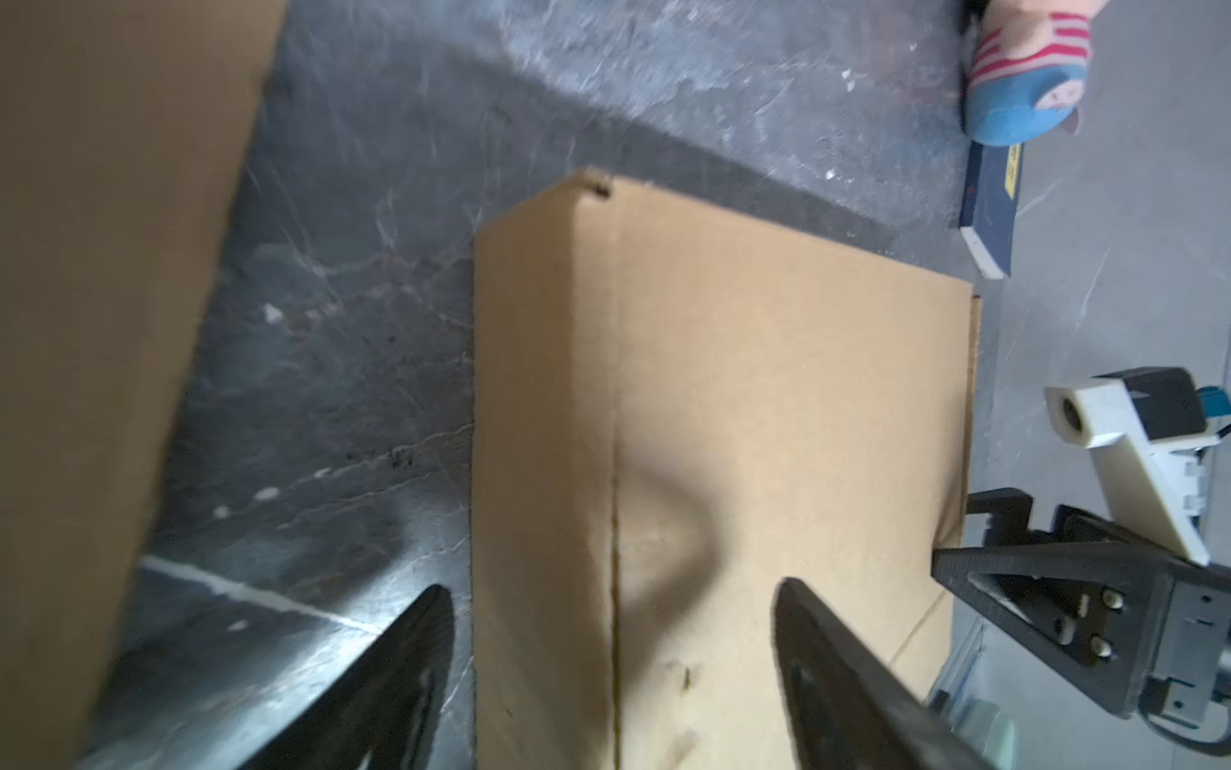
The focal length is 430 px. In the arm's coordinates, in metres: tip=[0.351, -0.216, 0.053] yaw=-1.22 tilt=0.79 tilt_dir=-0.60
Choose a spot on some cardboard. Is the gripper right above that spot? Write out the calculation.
Cardboard: at (724, 375)
Spot straight below the gripper: (610, 614)
Error right in the picture ~ 0.025 m
Error up in the picture ~ 0.048 m
Picture right, in the arm's axes = (cos(yaw), sin(yaw)) = (cos(-1.22), sin(-1.22)) = (0.344, -0.939)
Picture up, in the arm's axes = (-sin(yaw), cos(yaw)) = (0.939, 0.344)
Move = error right * picture right + error up * picture up = 0.025 * (0.344, -0.939) + 0.048 * (0.939, 0.344) = (0.054, -0.007) m
Goal = tip + move = (0.351, -0.216) + (0.054, -0.007) = (0.405, -0.223) m
Distance to move = sqrt(0.054**2 + (-0.007)**2) = 0.054 m
Lined up (within 0.02 m)? 0.054 >= 0.02, so no
